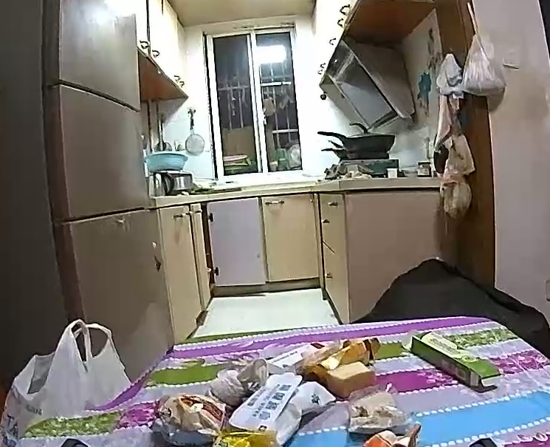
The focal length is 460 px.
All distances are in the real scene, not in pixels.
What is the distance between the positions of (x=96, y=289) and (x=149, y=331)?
0.41 m

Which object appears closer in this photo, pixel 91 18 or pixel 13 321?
pixel 13 321

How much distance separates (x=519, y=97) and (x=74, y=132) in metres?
1.67

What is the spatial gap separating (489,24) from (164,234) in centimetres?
169.2

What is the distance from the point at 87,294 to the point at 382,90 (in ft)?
6.92

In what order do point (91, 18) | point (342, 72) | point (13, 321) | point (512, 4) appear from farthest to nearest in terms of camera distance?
point (342, 72) → point (512, 4) → point (91, 18) → point (13, 321)

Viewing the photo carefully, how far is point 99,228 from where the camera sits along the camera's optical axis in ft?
3.91

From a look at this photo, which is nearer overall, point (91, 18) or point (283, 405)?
point (283, 405)

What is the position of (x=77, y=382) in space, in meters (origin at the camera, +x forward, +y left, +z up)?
(0.787, 0.389, -0.296)

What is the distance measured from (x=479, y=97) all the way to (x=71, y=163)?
5.022ft

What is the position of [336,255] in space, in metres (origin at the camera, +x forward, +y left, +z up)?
(2.422, -0.329, -0.167)

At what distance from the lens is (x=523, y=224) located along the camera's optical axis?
1.70 m

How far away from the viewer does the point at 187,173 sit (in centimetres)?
352.2

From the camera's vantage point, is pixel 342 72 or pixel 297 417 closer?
pixel 297 417

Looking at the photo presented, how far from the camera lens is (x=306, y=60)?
12.635ft

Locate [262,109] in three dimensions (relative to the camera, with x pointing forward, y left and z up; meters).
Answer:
(3.955, 0.110, 1.018)

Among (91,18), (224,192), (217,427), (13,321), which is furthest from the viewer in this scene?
(224,192)

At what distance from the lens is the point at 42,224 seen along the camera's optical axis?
103.4 centimetres

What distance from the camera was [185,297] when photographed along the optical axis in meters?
2.33

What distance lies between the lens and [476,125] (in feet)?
5.69

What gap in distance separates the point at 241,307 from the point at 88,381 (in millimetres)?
2318

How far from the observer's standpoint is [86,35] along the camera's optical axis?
1.24 meters

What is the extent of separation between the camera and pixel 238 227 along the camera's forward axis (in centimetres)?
348.7
